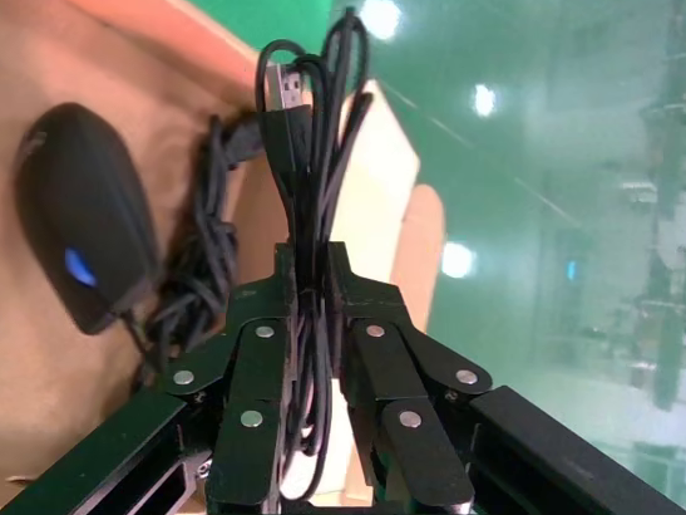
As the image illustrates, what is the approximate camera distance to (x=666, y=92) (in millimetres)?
3431

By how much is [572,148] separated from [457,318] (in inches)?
43.79

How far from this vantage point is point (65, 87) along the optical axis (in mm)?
250

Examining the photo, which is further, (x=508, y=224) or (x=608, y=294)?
(x=608, y=294)

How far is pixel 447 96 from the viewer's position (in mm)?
1691

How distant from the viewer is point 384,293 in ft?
0.43

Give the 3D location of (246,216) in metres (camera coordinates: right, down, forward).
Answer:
(-0.058, -0.024, 0.324)

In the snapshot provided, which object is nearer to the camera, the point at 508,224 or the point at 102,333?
the point at 102,333

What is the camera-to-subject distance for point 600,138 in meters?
2.67

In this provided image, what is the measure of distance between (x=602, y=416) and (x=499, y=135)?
63.95 inches

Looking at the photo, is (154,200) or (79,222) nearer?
(79,222)

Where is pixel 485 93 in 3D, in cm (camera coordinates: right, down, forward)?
(46.5, -54.1, 186.8)

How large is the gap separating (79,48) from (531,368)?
7.121 ft

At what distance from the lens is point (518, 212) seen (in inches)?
81.41

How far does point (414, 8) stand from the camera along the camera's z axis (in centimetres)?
156.2

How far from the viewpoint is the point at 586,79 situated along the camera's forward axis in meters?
2.54

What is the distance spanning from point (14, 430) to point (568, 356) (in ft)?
8.22
